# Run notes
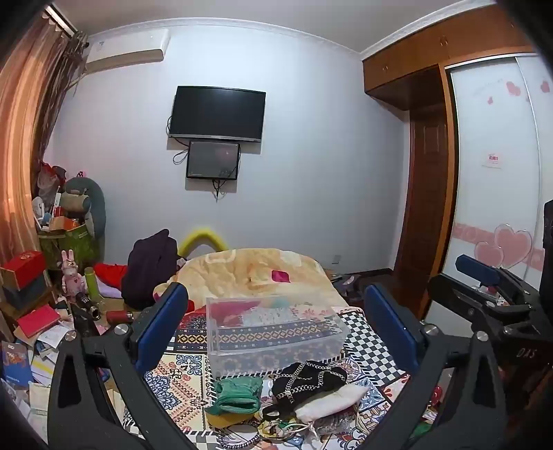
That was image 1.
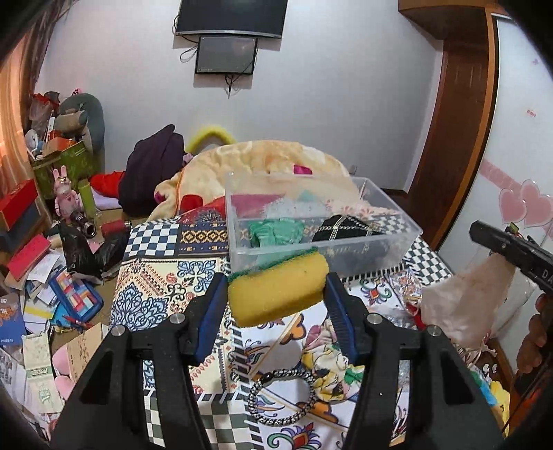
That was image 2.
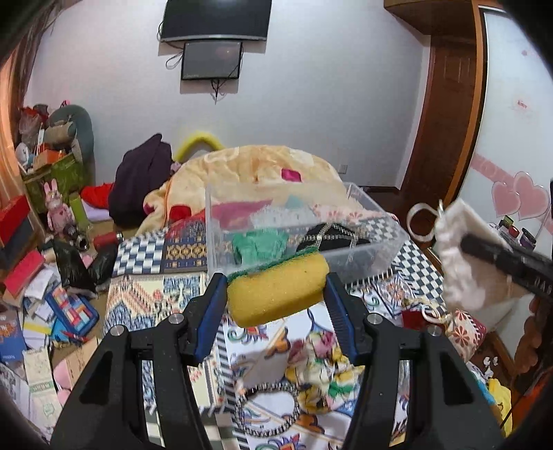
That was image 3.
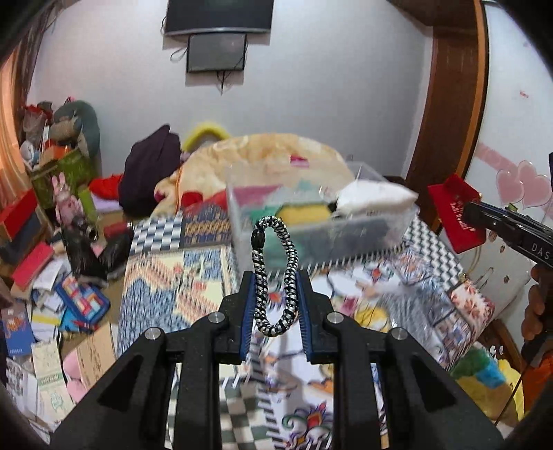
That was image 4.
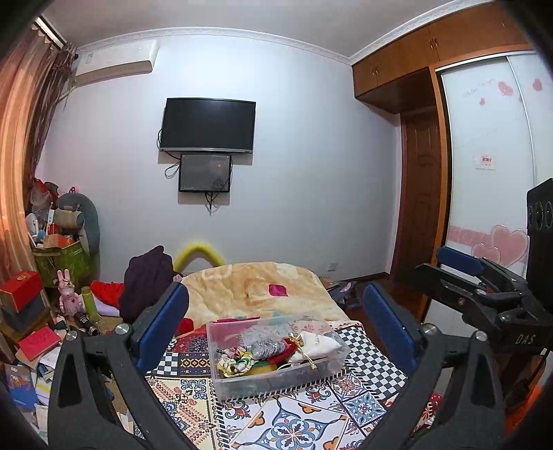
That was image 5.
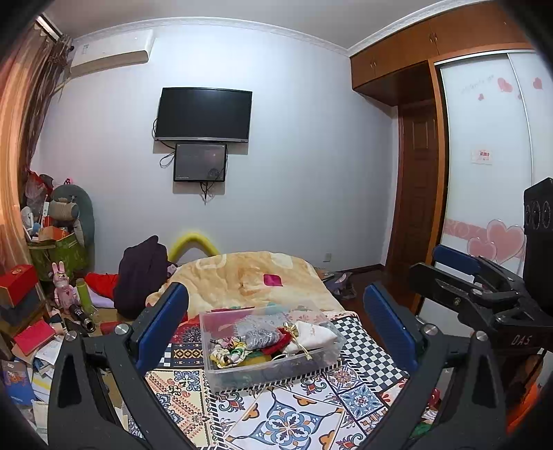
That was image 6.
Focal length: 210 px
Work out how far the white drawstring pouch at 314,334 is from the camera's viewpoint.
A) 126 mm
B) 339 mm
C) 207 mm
B
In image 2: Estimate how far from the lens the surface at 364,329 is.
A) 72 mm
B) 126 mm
A
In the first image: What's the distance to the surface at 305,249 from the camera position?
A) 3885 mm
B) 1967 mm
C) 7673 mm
B
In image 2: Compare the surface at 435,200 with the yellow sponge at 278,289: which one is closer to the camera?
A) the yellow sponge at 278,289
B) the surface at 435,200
A
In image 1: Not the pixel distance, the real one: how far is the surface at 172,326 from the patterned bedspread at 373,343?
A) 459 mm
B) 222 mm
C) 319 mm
A
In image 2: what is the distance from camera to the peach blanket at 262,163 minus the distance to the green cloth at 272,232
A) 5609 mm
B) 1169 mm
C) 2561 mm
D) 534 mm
D
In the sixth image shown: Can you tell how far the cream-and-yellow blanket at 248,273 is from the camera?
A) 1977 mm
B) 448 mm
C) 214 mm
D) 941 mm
D
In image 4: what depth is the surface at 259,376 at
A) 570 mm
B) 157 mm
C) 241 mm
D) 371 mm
B
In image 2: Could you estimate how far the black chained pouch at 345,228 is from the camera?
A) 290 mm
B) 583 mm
A
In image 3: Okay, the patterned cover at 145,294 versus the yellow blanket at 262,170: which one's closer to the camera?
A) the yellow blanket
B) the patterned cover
B
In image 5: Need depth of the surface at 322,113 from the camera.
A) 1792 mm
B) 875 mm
A
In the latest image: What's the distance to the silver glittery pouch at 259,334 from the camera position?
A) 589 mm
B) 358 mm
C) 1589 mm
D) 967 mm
B
